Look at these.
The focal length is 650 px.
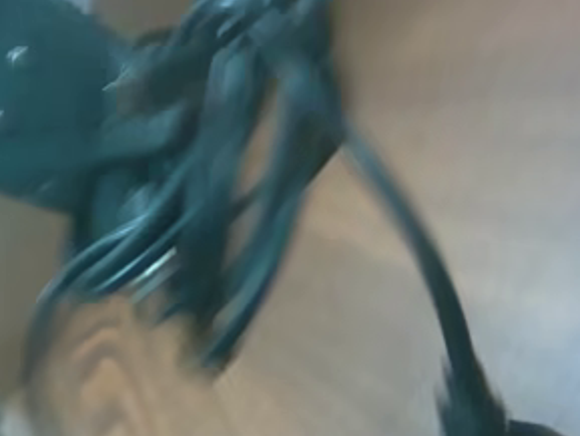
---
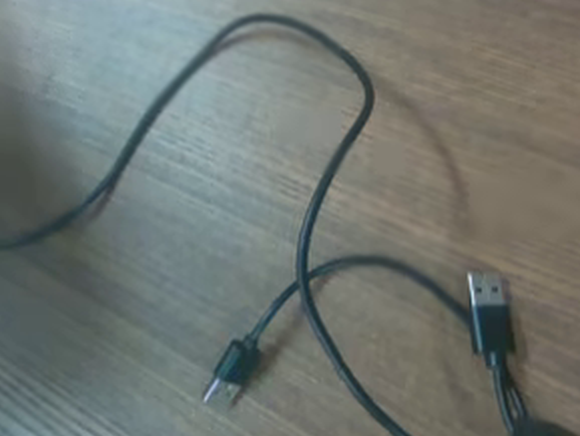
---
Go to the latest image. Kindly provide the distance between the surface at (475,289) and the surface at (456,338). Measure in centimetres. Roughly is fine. Roughly 2 centimeters in a straight line.
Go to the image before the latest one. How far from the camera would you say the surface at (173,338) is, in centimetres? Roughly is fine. That's 60 centimeters.
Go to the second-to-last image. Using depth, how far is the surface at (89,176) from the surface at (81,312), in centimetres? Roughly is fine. About 72 centimeters.
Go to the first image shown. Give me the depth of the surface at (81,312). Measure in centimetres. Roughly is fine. It's roughly 85 centimeters from the lens.
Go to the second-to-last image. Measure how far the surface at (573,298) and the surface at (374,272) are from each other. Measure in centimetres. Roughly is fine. I get 14 centimeters.
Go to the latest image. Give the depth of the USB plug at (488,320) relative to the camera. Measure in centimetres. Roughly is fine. About 25 centimeters from the camera.
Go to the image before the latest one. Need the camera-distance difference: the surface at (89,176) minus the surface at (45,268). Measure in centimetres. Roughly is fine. Looks like -66 centimeters.
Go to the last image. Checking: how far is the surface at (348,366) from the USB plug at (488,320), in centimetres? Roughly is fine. They're about 6 centimeters apart.
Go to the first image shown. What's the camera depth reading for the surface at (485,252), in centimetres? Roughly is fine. The surface at (485,252) sits about 38 centimeters away.
